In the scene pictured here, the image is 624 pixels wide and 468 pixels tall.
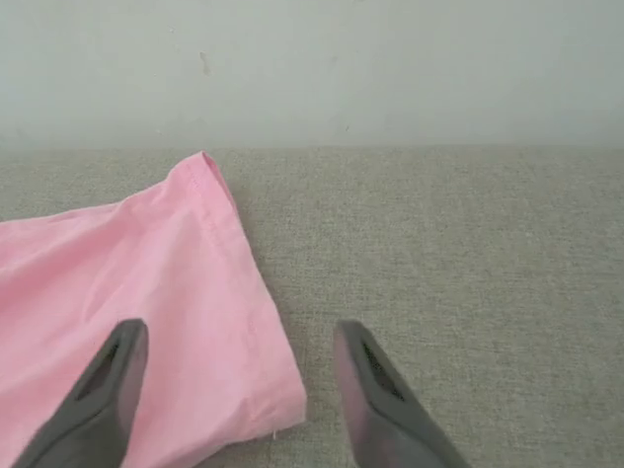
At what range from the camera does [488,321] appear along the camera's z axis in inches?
8.42

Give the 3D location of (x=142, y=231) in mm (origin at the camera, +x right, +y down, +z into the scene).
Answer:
(-84, -1, 237)

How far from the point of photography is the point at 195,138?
1.530ft

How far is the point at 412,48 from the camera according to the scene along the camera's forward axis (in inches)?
15.74

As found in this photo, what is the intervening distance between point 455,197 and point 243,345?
153 mm

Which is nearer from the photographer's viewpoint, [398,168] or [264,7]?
[398,168]

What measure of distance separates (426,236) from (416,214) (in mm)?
17

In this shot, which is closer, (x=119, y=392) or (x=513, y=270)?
(x=119, y=392)

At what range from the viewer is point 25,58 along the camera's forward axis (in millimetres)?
409

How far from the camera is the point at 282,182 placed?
0.953 ft

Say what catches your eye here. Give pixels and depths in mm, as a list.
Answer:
- pale wall (245, 17): 382 mm

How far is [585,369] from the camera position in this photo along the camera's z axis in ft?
0.650

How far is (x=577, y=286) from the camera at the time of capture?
0.753 feet

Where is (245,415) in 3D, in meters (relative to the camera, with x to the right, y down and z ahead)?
(-0.023, 0.062, 0.162)

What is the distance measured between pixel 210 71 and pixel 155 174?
152 millimetres

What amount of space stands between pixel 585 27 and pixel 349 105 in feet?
0.573

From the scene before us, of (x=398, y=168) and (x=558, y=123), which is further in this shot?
(x=558, y=123)

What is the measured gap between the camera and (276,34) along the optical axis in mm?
392
